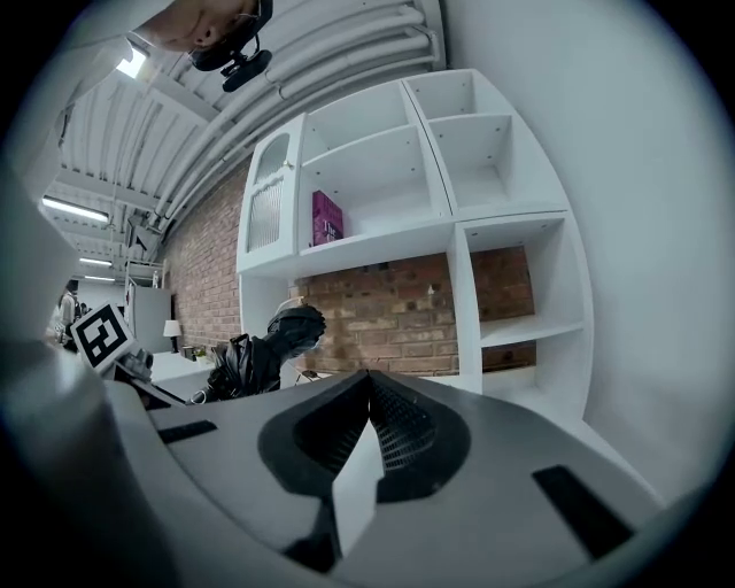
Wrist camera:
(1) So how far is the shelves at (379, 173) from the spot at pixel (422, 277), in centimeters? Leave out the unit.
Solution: 42.6
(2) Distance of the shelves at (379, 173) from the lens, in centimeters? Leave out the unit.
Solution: 57.5
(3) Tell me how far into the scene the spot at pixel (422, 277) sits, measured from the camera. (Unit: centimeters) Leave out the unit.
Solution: 66.1
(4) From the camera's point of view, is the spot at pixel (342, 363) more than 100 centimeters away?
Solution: Nope
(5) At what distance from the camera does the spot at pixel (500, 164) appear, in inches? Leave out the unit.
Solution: 18.0
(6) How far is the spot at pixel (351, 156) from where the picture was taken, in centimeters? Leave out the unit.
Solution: 48.1
